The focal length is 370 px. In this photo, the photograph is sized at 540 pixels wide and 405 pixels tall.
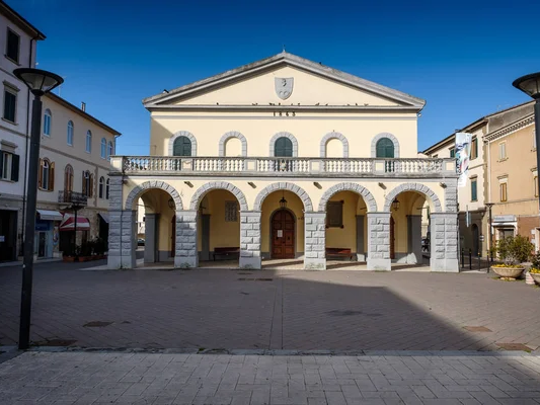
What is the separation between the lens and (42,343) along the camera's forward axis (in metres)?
6.59

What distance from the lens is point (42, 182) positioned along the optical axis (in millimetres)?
25458

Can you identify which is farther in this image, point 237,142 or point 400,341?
point 237,142

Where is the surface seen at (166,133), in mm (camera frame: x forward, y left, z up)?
(22160, 6127, 4129)

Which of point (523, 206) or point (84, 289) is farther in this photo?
point (523, 206)

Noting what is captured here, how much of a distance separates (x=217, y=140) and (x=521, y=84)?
1751cm

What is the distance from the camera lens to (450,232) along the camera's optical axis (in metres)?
17.9

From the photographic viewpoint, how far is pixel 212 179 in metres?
18.9

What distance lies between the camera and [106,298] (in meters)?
11.0

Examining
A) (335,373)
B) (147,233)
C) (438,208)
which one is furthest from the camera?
(147,233)

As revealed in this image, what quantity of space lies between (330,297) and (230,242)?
12224 millimetres

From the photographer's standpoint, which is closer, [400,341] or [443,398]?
[443,398]

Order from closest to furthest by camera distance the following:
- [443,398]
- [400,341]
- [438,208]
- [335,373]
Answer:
[443,398]
[335,373]
[400,341]
[438,208]

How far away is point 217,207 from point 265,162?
490 cm

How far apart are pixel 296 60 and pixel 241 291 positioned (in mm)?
15323

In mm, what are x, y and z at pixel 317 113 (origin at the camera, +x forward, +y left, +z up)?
(21841, -2835, 5266)

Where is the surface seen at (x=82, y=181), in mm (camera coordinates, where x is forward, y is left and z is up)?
(30279, 15086, 1682)

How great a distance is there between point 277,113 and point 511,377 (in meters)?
19.0

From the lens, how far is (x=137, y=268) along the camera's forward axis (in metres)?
18.8

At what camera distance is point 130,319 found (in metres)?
8.34

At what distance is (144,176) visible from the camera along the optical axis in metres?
19.1

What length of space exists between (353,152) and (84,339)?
58.7 ft

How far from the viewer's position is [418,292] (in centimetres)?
1203
